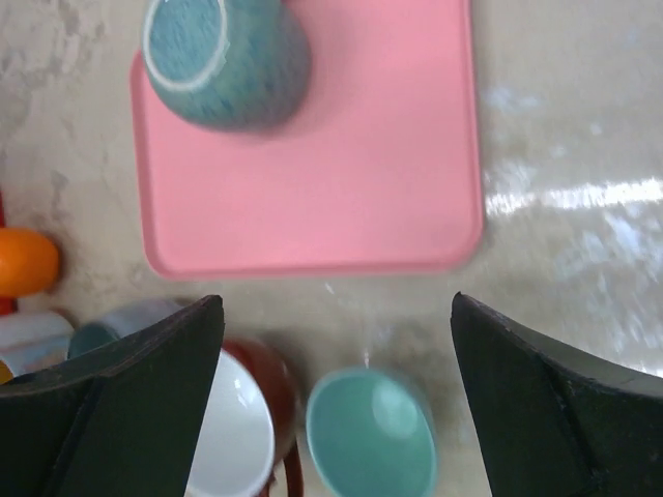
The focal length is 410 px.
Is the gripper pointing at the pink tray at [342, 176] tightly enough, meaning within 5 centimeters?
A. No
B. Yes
A.
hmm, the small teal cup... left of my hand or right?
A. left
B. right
B.
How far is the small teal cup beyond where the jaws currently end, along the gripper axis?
0.7 centimeters
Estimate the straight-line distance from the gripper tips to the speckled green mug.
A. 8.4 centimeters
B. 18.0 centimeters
B.
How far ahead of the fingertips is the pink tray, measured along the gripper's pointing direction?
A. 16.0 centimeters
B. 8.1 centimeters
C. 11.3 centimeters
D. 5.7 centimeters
A.
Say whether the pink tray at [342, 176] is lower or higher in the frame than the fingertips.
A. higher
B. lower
A.
